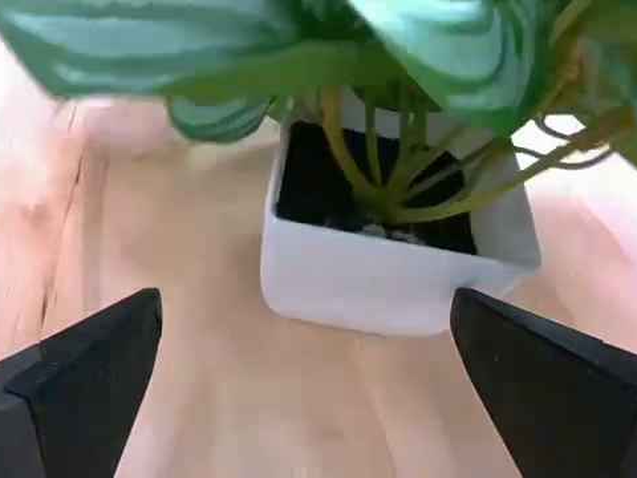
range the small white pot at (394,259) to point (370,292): 2.0 cm.
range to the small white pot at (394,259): 12.2 cm.
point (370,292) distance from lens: 13.8 cm.
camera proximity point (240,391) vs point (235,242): Point (240,391).
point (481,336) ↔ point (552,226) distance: 14.6 cm.
